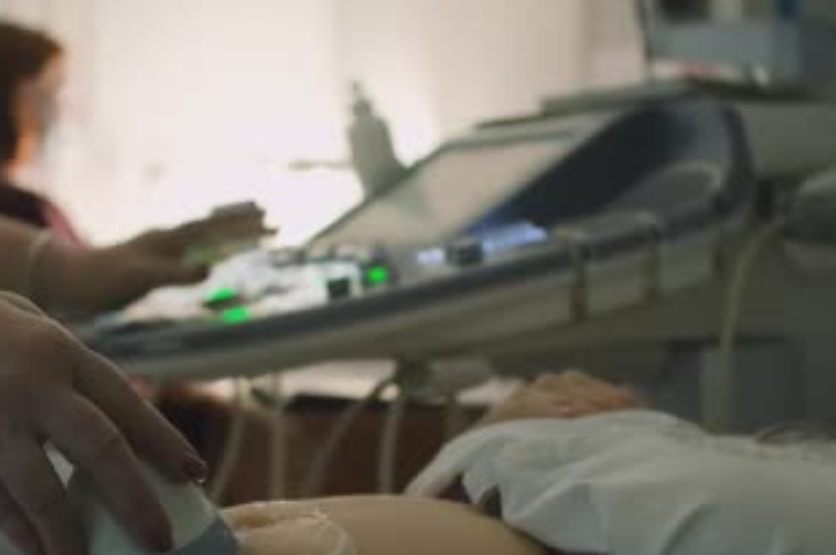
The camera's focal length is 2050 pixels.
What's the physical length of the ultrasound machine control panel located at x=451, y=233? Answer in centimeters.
56.9 centimeters
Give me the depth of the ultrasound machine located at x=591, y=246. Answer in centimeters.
162.5 centimeters
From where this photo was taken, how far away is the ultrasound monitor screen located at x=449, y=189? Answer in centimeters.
185.1 centimeters
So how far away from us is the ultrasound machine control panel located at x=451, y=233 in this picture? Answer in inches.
69.4 inches
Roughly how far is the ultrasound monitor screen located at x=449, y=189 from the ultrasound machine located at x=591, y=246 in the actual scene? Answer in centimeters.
25.8 centimeters
